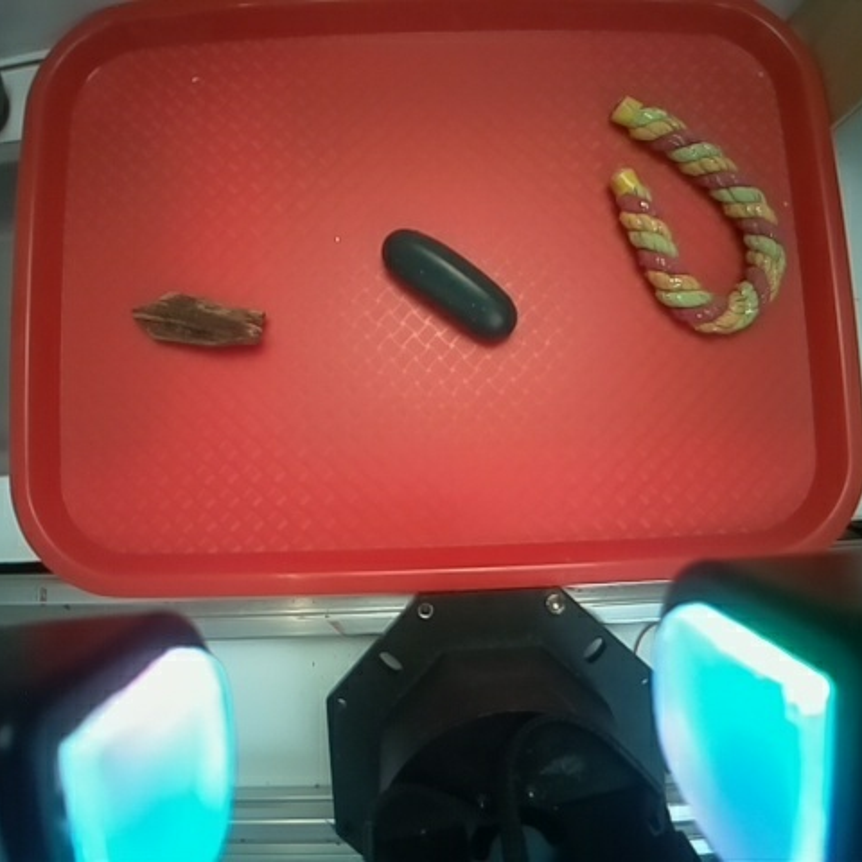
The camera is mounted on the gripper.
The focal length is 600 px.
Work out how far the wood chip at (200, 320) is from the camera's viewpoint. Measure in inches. 10.8 in.
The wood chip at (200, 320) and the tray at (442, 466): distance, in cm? 13.3 cm.
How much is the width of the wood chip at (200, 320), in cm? 2.2 cm.
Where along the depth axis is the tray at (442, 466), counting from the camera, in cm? 28.7 cm.
